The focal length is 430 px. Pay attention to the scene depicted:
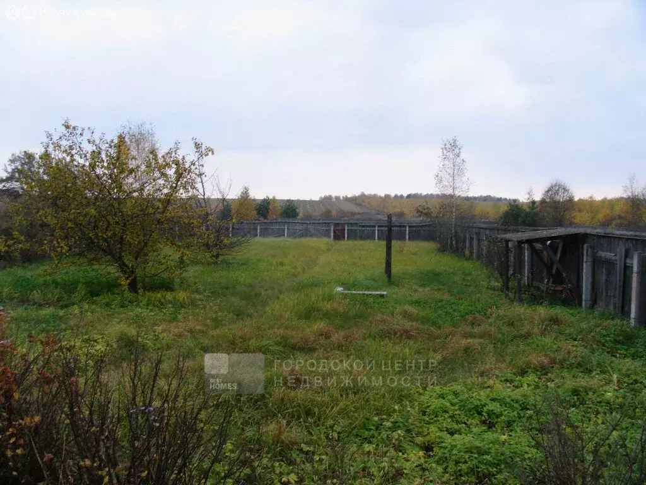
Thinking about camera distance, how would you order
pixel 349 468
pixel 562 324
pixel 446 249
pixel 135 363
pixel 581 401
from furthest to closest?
pixel 446 249, pixel 562 324, pixel 581 401, pixel 349 468, pixel 135 363

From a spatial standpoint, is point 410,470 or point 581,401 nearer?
point 410,470

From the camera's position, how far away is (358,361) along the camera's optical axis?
513 cm

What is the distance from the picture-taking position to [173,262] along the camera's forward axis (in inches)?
392

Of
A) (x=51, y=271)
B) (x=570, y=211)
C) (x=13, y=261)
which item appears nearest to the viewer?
(x=51, y=271)

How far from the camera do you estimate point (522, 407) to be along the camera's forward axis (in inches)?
156

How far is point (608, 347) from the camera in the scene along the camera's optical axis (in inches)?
229

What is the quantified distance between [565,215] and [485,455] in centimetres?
3170

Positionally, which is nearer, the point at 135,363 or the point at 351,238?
the point at 135,363

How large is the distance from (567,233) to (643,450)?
7.03 m

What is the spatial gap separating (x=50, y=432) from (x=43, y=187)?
8075 mm

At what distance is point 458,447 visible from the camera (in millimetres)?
3244

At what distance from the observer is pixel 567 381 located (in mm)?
4512

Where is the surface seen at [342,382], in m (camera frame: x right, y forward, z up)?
(0.21, 4.47, -1.46)

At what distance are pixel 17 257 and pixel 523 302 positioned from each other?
57.1ft

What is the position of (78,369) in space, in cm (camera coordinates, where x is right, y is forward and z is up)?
(-253, 443, -132)

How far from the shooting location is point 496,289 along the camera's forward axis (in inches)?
416

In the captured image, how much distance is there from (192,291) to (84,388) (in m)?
7.57

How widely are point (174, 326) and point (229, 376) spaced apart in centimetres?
280

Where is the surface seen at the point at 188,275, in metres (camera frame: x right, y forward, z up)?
(-3.94, 12.52, -0.95)

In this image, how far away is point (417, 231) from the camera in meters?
29.2

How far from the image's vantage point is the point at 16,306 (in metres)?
8.13

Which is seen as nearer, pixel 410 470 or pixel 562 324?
pixel 410 470
